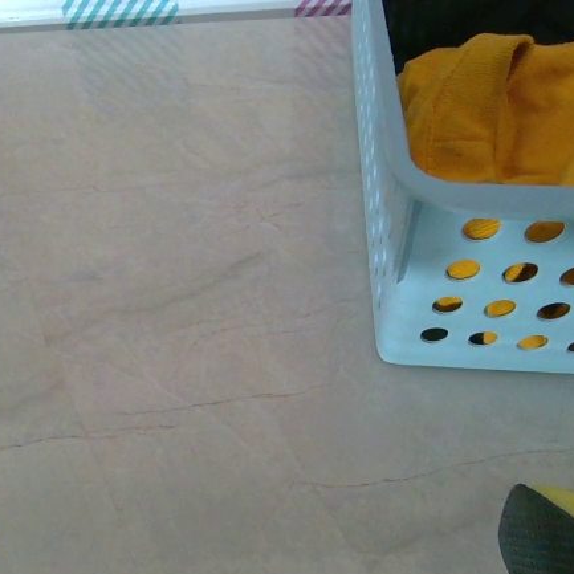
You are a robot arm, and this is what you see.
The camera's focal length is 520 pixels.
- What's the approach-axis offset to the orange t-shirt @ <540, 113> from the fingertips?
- 11.9 cm
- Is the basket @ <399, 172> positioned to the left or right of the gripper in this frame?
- right
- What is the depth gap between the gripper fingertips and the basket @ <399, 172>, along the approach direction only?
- 5.5 cm
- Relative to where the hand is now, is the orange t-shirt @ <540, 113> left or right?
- right
